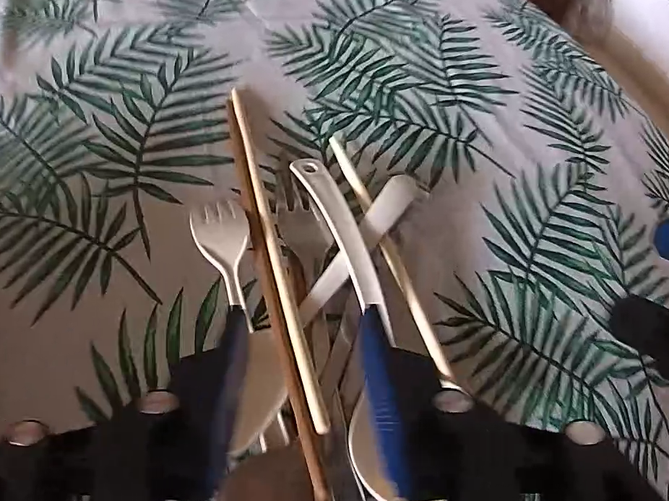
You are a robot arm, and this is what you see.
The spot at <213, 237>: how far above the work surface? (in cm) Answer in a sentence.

Its height is 1.8 cm.

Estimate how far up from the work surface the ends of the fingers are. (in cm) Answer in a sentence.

I'd estimate 5.2 cm.

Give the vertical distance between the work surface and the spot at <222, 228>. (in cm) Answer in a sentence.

Its height is 1.7 cm.

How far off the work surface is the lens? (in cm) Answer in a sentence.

It's 18.0 cm up.

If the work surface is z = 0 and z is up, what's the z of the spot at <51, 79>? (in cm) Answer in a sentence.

Its height is 0.0 cm.

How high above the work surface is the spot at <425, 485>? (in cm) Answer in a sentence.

Its height is 9.9 cm.

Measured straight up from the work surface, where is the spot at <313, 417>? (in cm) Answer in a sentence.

Its height is 2.6 cm.

